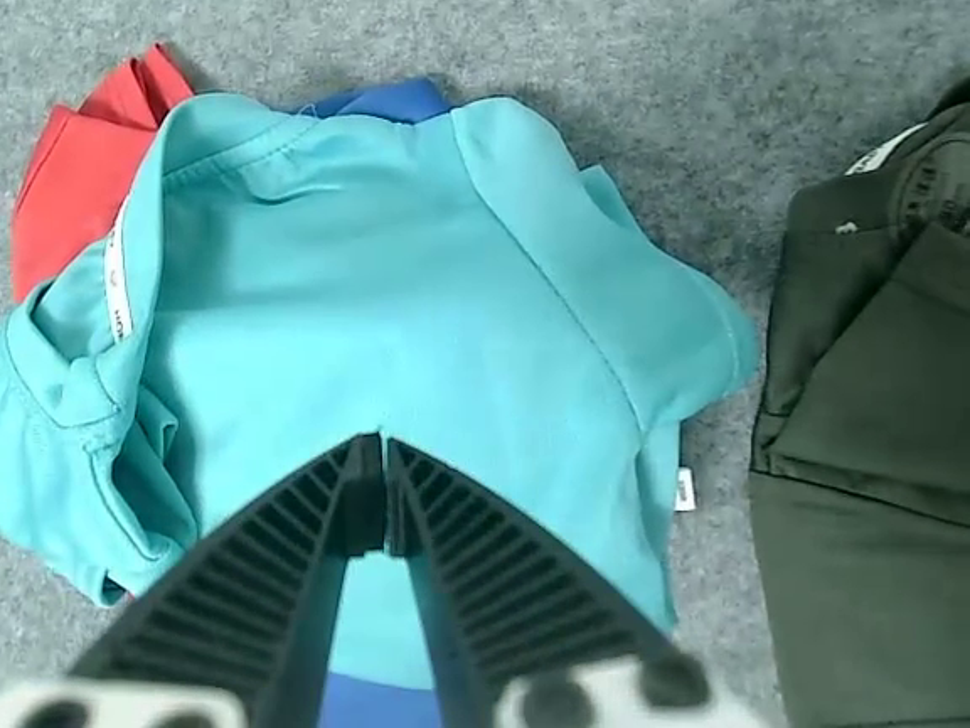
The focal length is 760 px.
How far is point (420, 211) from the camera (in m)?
0.230
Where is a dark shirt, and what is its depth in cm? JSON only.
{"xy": [888, 423], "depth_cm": 24.6}
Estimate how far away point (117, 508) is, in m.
0.202
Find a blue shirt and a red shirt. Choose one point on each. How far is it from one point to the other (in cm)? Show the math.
Blue shirt: at (381, 96), depth ≈ 26.9 cm
Red shirt: at (79, 164), depth ≈ 29.9 cm
Offset in the image plane ≈ 12.1 cm
Depth offset = 29.9 - 26.9 = 3.0 cm
Total distance = sqrt(offset in the image plane^2 + depth offset^2) = sqrt(12.1^2 + 3.0^2) = 12.5 cm
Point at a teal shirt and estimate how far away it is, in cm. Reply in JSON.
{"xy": [398, 289], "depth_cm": 19.9}
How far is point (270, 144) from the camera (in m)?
0.250
